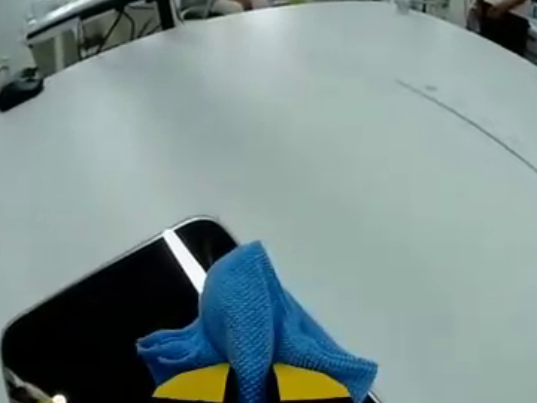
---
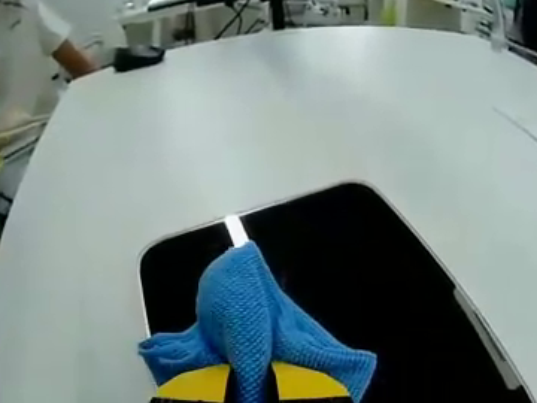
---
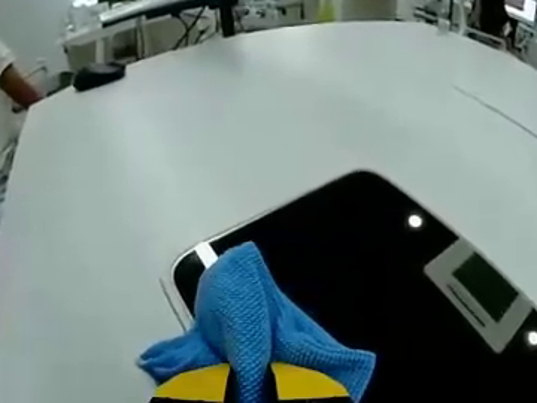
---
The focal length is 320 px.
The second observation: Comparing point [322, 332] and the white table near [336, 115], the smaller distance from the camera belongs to point [322, 332].
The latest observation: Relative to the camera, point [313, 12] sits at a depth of 143.7 inches.
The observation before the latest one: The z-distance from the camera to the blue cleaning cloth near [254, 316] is 4.5 inches.
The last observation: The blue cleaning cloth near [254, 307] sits 4.6 inches from the camera.
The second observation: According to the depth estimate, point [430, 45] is 22.3 inches from the camera.
